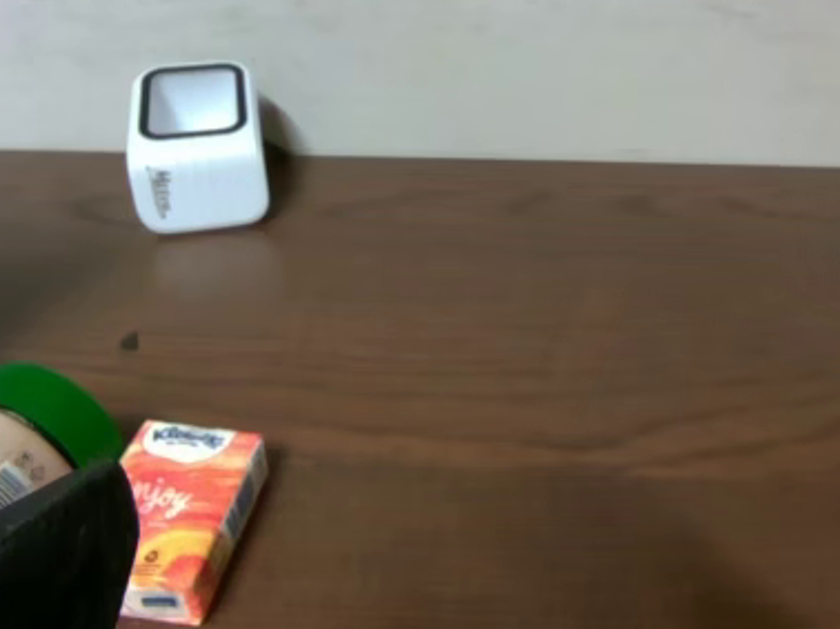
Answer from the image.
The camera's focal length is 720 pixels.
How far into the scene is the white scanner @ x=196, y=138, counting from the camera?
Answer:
48.2 cm
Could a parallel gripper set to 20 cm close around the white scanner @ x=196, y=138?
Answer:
yes
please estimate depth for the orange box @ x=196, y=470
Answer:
27.9 cm
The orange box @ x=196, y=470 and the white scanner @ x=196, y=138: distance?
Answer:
27.2 cm
